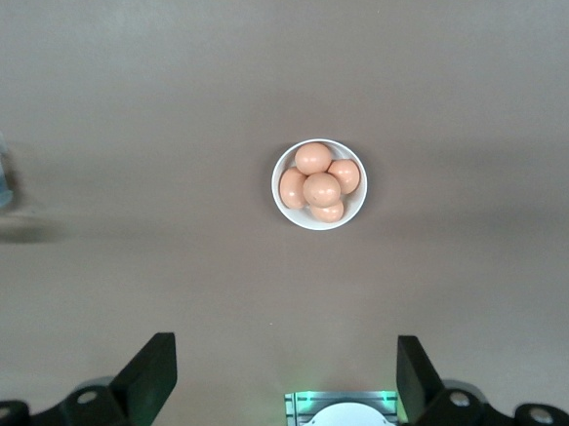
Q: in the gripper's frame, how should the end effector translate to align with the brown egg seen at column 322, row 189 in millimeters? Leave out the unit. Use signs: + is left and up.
(-23, 47)
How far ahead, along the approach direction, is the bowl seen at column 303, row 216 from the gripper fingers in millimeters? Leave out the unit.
333
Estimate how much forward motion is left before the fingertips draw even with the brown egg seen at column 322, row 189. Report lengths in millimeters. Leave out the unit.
284
